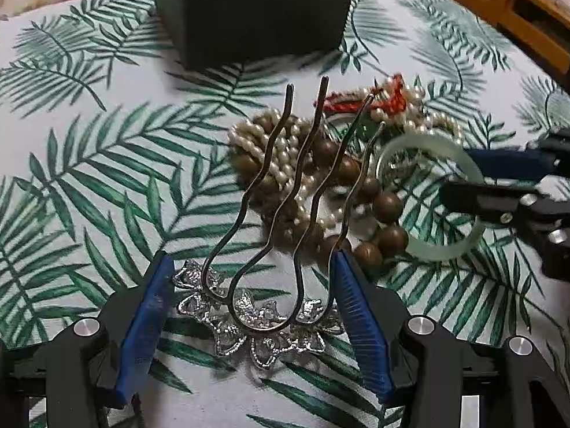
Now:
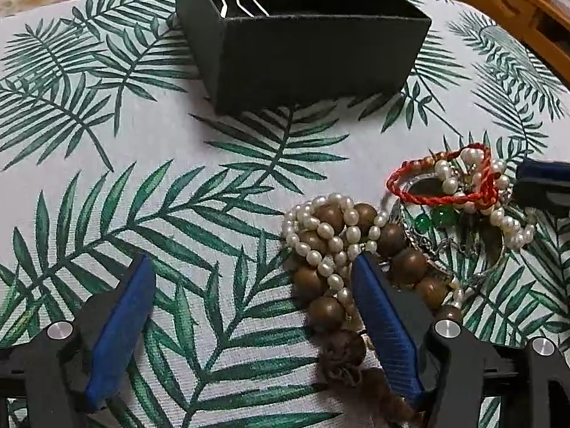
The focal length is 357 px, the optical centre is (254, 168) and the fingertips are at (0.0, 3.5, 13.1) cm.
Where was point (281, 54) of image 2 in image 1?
[228, 19]
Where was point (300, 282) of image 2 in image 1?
[241, 166]
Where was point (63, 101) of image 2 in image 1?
[67, 71]
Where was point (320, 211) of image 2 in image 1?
[257, 120]
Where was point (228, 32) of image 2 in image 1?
[187, 4]
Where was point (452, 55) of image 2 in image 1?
[395, 22]
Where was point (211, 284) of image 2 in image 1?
[175, 175]
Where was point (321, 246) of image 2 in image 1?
[255, 141]
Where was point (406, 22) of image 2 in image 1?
out of view
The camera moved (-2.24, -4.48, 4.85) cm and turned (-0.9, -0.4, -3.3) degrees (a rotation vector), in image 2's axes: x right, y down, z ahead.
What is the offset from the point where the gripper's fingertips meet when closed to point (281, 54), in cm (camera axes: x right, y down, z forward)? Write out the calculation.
Same point in image 1: (228, 19)
Lens distortion: too large to triangulate
Estimated depth ≈ 16.4 cm
Right of the camera ≈ 1.3 cm
Down from the camera ≈ -5.4 cm
From the fingertips = (right, down, depth) − fingertips = (1.3, -5.4, 16.4) − (0.0, 3.5, 13.1) = (1.3, -8.9, 3.3) cm
Between the fingers? no
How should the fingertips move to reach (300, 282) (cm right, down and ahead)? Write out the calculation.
Same point in image 1: (241, 166)
Lens distortion: small
Corrected for the turn = (241, 166) rotated by (0.9, 0.4, 3.3) degrees = (244, 160)
Parallax in y = 160 − 282 = -122 px
Pixels from centre = 160 − 168 = -8 px
Depth = (focal length × move down − pixels from centre × move ahead) ÷ parallax = (357 × (-4.48) − (-8) × 4.85) ÷ (-122) = (-1599.36 − (-38.8)) ÷ (-122) = -1560.56 ÷ (-122) = 12.8 cm
Right of the camera ≈ 1.7 cm
Down from the camera ≈ 4.3 cm
From the fingertips = (right, down, depth) − fingertips = (1.7, 4.3, 12.8) − (0.0, 3.5, 13.1) = (1.7, 0.8, -0.3) cm
Between the fingers? yes
